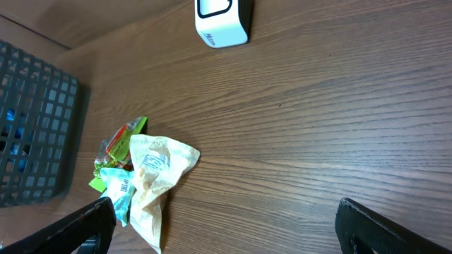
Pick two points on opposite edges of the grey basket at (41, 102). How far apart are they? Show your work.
Real size ≈ 35.6 cm
Edge pixels: (42, 61), (42, 201)
Size in the image = 201 - 61 = 140 px
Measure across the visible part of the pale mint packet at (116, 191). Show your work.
Real size ≈ 9.5 cm
Edge pixels: (116, 168), (118, 220)
Size in the image = √((118 - 116)² + (220 - 168)²) = 52 px
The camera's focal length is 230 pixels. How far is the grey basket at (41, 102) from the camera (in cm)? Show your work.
Distance from the camera = focal length × real size / size in the image = 230 × 35.6 / 140 = 58.5 cm
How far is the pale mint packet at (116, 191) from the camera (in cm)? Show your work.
Distance from the camera = focal length × real size / size in the image = 230 × 9.5 / 52 = 42.0 cm
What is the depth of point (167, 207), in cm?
42.4
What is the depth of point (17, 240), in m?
0.706
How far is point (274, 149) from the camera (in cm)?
34.3
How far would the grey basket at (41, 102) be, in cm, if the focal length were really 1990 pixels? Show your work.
Distance from the camera = focal length × real size / size in the image = 1990 × 35.6 / 140 = 506.0 cm
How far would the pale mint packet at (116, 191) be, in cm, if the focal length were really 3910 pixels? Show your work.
Distance from the camera = focal length × real size / size in the image = 3910 × 9.5 / 52 = 714.3 cm
